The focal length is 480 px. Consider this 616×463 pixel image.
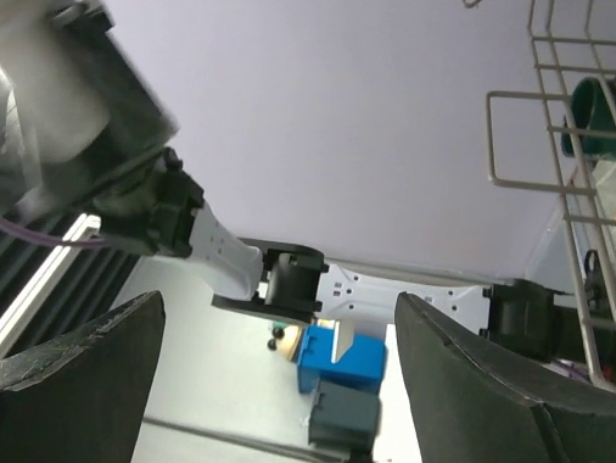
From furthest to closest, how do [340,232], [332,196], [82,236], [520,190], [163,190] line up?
[82,236] > [340,232] > [332,196] > [520,190] > [163,190]

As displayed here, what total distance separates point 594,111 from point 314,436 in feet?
7.988

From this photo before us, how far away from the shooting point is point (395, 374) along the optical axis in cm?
263.8

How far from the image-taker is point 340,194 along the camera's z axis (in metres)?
0.866

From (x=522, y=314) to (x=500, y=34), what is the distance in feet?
1.166

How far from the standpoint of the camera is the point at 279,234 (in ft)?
3.204

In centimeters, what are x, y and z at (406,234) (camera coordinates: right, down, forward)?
(18.3, 0.6, 90.2)

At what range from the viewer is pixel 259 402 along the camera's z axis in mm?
2792

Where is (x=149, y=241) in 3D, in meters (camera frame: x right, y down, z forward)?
(-0.121, 0.008, 0.360)

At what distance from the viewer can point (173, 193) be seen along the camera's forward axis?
37.8 cm

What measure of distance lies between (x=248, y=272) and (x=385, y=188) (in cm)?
38.2

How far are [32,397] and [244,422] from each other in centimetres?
288.6

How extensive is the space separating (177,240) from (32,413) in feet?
1.039

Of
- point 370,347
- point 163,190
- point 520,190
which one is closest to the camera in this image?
point 163,190

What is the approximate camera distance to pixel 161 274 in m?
3.312

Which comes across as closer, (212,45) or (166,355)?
(212,45)

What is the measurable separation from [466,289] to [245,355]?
2.565 m

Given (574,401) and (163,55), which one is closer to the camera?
(574,401)

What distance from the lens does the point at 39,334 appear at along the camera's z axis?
2.613 meters

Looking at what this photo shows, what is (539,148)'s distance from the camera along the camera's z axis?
0.726m

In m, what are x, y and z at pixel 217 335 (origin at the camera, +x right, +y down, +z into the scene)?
(-0.582, 0.668, 3.041)

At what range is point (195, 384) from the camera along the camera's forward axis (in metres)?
2.861

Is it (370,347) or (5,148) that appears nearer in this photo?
(5,148)
